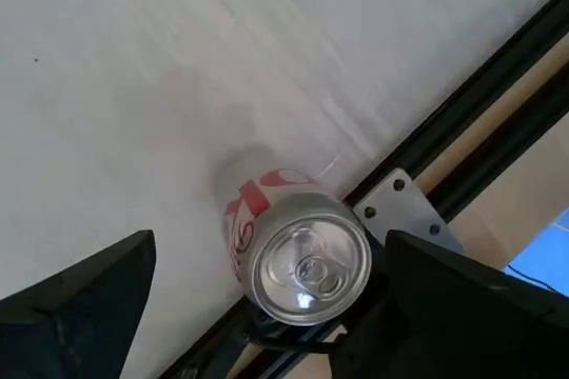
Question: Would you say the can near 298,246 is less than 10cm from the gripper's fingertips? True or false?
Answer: True.

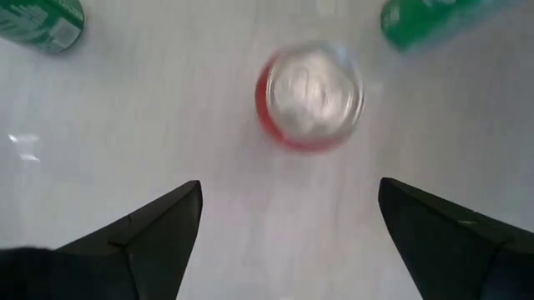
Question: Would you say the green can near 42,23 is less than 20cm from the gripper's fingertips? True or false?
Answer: False.

